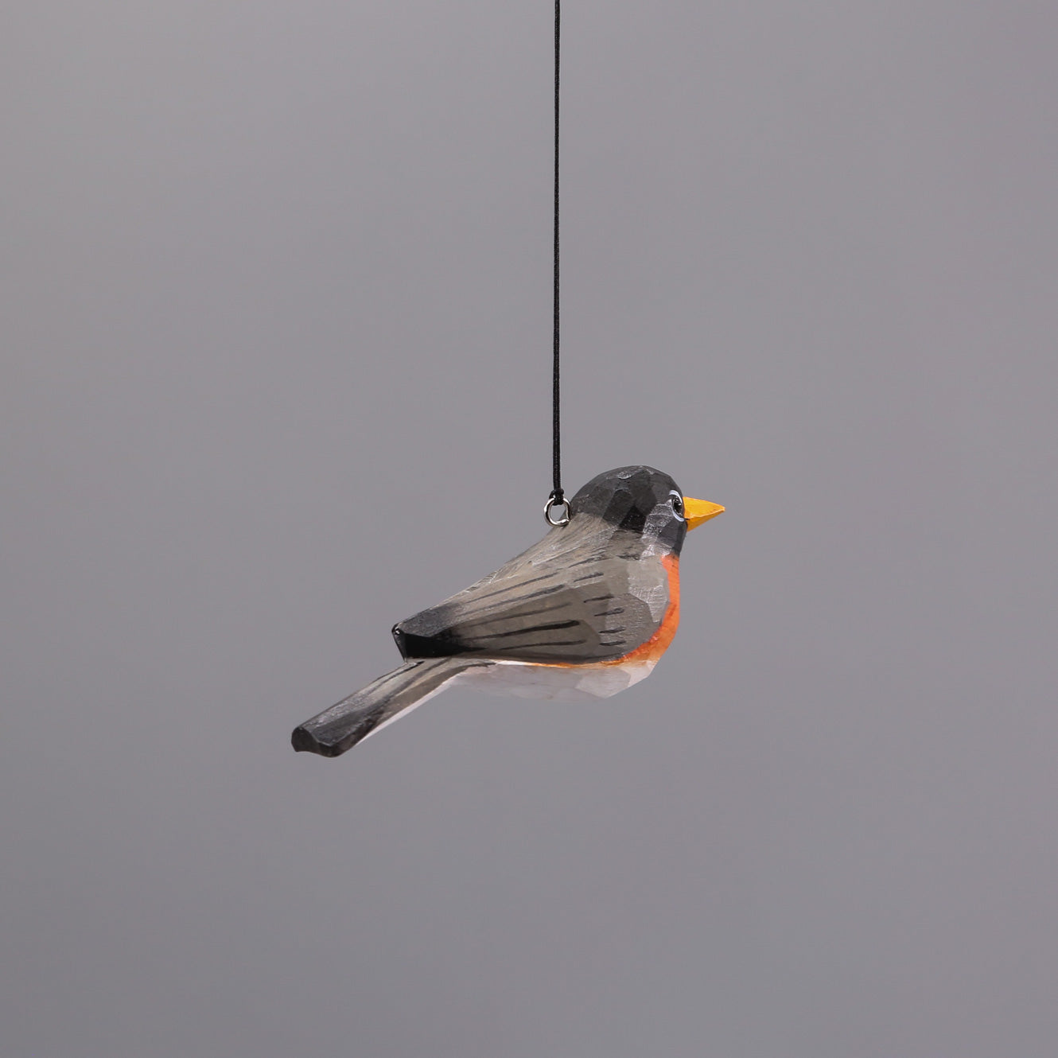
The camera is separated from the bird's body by 36.8 centimeters.
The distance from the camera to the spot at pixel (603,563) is 39.0 centimeters.
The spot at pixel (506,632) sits 36.3 centimeters from the camera.
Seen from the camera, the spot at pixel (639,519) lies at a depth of 40.8 centimeters.
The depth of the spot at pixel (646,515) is 40.9 centimeters.
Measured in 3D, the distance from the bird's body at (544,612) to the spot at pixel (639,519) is 5.0 centimeters.
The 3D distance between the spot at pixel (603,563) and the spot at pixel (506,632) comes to 3.7 centimeters.
